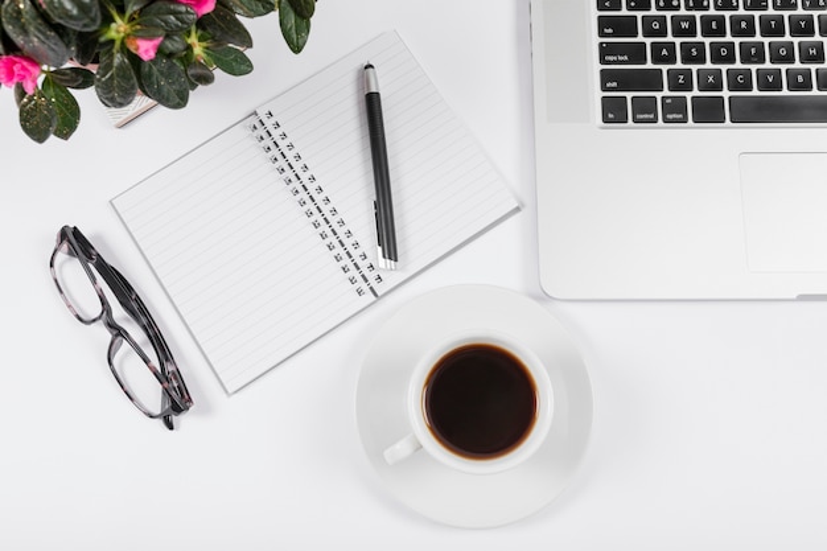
[INFO] the shift key seen at <630, 79> or the eyeglasses larger: The eyeglasses.
[INFO] camera-to-black pen distance: 79.1 cm.
[INFO] straight-line distance the black pen seen at <381, 171> to the white saucer seen at <436, 476>: 20.4 cm.
[INFO] real length of the black pen: 13.6 cm.
[INFO] the white saucer est. width: 15.7 cm.
[INFO] the white cup seen at <427, 412> width, estimated: 8.8 cm.
